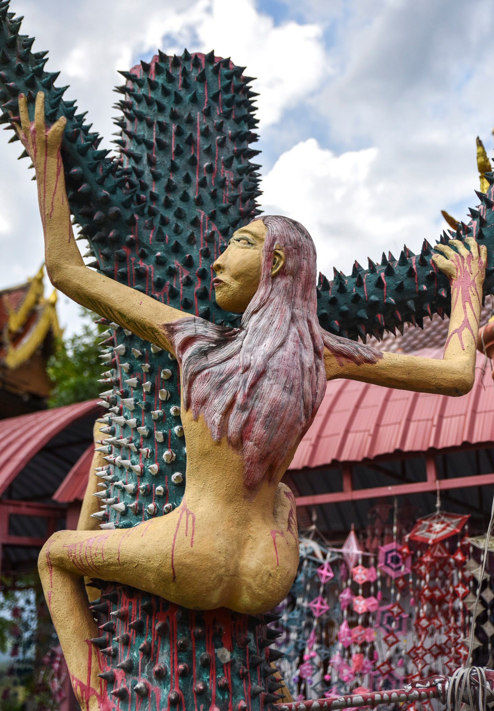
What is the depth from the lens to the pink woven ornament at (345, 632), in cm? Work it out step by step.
Edge pixels: (343, 620), (346, 648)
Real size across the view ~ 27.5 cm
Size in pixels = sqrt((346 - 343)**2 + (648 - 620)**2) = 28 px
Focal length ~ 670 px
Depth = focal length * real size / size in pixels = 670 * 27.5 / 28 = 658.0 cm
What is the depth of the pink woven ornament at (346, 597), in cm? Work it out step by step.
Edge pixels: (353, 593), (340, 607)
Real size across the view ~ 19.9 cm
Size in pixels = sqrt((353 - 340)**2 + (607 - 593)**2) = 19 px
Depth = focal length * real size / size in pixels = 670 * 19.9 / 19 = 701.7 cm
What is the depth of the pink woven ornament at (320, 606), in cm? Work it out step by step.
Edge pixels: (311, 611), (325, 601)
Real size across the view ~ 18.5 cm
Size in pixels = sqrt((325 - 311)**2 + (611 - 601)**2) = 17 px
Depth = focal length * real size / size in pixels = 670 * 18.5 / 17 = 729.1 cm
